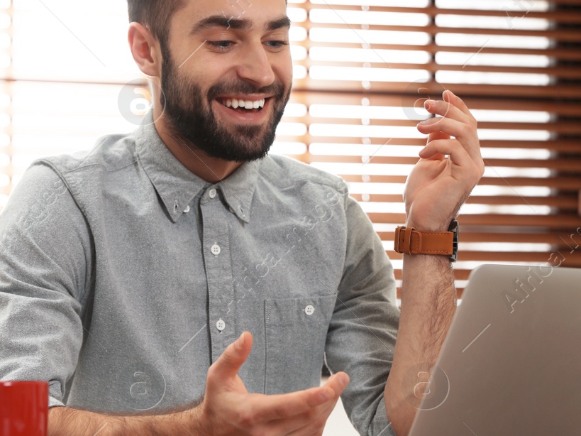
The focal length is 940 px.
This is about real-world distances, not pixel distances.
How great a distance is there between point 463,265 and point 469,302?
63.9 inches

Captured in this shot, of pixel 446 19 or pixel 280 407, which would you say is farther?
pixel 446 19

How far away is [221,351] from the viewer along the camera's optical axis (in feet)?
4.59

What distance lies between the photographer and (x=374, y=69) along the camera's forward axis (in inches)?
95.0

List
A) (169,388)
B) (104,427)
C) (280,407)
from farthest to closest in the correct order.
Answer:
(169,388) → (104,427) → (280,407)

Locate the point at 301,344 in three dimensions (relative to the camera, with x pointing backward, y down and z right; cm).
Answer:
(-146, 20, 2)

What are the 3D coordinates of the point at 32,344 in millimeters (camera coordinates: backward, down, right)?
(-1157, 157, -318)

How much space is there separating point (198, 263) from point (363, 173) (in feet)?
3.29

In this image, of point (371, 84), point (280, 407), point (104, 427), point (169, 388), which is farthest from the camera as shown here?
point (371, 84)

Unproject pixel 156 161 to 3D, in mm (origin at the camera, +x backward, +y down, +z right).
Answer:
(-1460, -87, -208)

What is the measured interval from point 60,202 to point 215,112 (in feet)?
0.96

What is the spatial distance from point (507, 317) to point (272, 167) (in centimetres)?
84

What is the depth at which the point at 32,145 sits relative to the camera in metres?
2.18

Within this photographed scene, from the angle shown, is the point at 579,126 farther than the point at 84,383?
Yes

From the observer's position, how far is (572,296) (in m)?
0.84

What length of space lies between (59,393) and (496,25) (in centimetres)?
174

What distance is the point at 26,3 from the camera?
2.21 m

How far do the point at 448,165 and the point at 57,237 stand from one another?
576 millimetres

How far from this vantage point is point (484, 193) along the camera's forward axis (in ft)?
8.02

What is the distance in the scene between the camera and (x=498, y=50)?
2.51 m

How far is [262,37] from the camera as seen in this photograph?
5.05 ft

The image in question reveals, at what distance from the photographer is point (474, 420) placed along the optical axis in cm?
84

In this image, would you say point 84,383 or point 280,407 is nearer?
point 280,407
